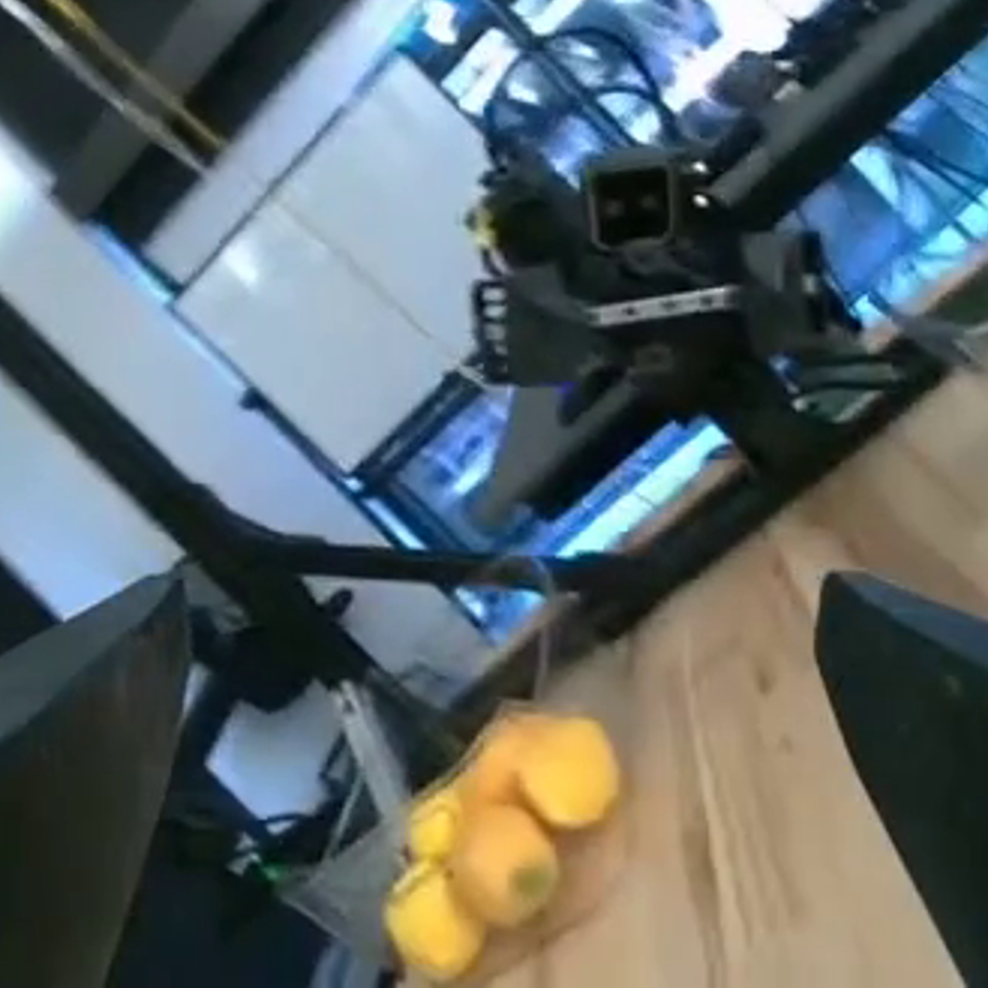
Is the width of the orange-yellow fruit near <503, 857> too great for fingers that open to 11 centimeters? nope
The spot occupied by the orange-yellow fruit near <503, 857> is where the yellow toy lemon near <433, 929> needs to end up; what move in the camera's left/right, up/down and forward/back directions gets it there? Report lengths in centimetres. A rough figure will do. 4 right, 4 up, 1 back
